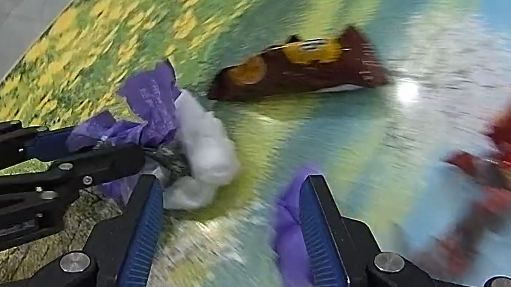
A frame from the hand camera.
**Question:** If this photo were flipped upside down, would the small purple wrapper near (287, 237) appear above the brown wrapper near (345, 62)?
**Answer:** Yes

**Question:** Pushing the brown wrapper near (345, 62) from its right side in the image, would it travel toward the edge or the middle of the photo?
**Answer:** The middle

